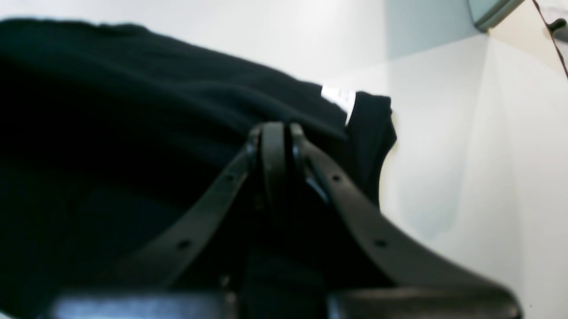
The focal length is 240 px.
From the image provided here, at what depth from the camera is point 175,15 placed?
238mm

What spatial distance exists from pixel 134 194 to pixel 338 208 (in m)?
0.151

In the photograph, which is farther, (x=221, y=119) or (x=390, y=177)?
(x=390, y=177)

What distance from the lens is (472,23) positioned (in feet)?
1.059

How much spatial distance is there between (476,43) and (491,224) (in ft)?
0.767

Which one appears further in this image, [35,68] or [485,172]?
[485,172]

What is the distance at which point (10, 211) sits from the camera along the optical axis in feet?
0.485

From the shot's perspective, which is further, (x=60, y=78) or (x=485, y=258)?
(x=485, y=258)

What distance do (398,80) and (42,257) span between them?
0.330 m

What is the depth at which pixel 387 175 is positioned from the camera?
228 mm

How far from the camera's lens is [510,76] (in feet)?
1.000

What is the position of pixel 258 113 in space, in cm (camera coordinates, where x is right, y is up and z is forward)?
(-1.9, 3.5, 18.0)

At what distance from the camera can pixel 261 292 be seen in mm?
160

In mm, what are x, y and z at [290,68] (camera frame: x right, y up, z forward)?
(6, 92, 244)

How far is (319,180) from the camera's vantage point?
86 millimetres

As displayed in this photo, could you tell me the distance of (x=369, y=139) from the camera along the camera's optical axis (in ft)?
0.673

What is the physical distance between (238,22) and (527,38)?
1.324 ft

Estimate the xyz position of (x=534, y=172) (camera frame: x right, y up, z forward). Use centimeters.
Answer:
(27.5, -1.4, 26.4)

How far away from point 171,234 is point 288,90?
165 mm

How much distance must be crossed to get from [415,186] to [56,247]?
0.278 m

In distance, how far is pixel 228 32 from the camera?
0.243 metres
